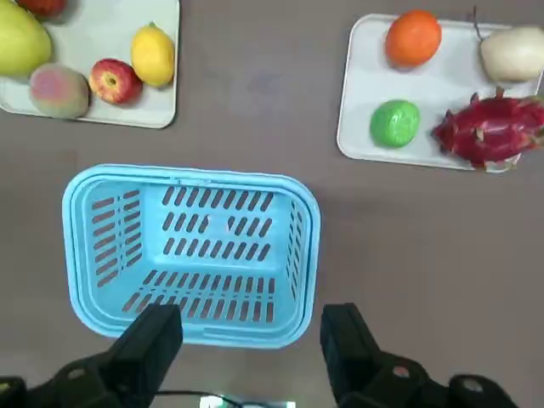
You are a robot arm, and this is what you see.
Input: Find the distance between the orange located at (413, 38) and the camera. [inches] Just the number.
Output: 17.7
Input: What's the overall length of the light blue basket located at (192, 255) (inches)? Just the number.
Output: 12.7
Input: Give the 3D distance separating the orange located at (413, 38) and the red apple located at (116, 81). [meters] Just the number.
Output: 0.433
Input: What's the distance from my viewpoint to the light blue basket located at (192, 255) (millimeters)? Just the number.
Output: 603
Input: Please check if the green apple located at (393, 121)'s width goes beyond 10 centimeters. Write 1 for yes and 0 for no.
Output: 0
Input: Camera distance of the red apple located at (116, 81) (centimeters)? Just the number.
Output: 48.8
